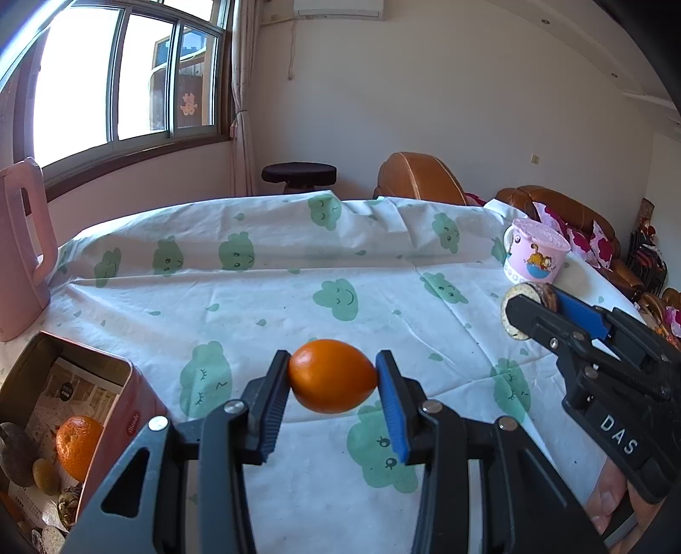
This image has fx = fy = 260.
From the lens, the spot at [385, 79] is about 1689 millimeters away.
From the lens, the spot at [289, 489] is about 111 millimeters away.
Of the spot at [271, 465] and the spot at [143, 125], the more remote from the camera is the spot at [143, 125].
